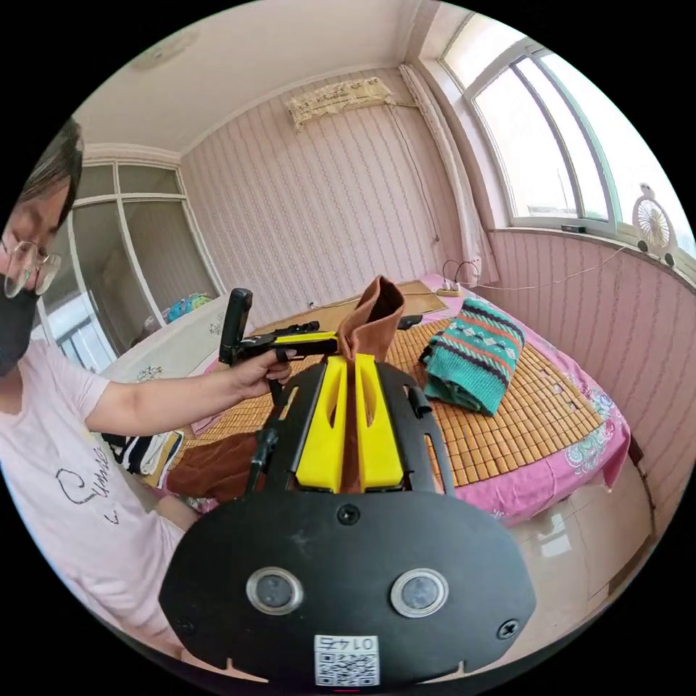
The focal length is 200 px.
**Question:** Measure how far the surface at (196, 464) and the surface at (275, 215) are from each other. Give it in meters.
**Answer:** I get 1.96 m.

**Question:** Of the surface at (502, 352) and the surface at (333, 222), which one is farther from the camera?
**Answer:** The surface at (333, 222) is farther.

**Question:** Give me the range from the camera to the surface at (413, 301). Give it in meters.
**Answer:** Depth: 1.29 m.

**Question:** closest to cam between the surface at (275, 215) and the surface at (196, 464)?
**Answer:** The surface at (196, 464), I think.

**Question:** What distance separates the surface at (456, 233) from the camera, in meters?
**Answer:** Estimated at 1.55 m.

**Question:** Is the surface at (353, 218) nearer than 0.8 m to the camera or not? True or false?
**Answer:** False

